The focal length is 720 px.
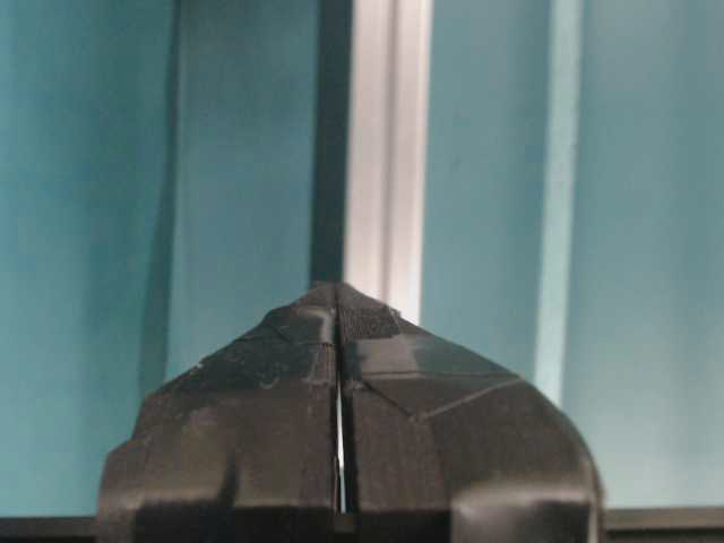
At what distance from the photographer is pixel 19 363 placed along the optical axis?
0.36 meters

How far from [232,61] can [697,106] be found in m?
0.22

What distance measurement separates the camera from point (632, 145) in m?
0.33

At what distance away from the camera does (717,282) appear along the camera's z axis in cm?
33.1

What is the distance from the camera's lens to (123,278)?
1.166 feet

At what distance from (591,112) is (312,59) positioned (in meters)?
0.13

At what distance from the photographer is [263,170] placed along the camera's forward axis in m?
0.35

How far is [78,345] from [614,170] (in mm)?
272

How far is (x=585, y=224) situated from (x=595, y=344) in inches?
2.22

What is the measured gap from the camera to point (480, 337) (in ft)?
1.12

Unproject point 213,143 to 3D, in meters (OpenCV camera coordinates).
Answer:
(-0.066, -0.060, 0.349)

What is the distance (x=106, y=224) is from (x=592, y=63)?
9.62 inches

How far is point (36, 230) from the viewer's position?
0.35 m

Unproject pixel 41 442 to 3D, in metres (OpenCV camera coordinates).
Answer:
(-0.155, 0.089, 0.362)

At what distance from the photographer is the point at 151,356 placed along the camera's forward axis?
0.36 m

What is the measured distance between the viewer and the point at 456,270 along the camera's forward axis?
34.1 centimetres

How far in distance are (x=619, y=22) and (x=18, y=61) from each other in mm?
283

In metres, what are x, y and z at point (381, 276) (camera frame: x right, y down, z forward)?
(0.015, 0.005, 0.336)
